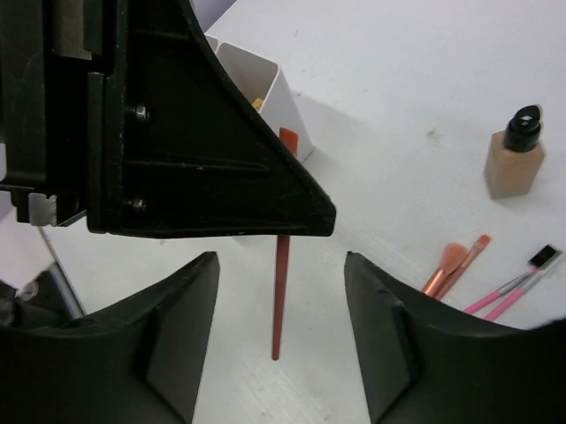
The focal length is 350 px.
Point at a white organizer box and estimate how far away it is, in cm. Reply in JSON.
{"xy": [258, 77], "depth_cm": 37.5}
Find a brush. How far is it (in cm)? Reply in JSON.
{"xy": [455, 252], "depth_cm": 30.7}
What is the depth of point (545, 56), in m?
0.371
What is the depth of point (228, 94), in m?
0.111
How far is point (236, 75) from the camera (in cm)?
39.8
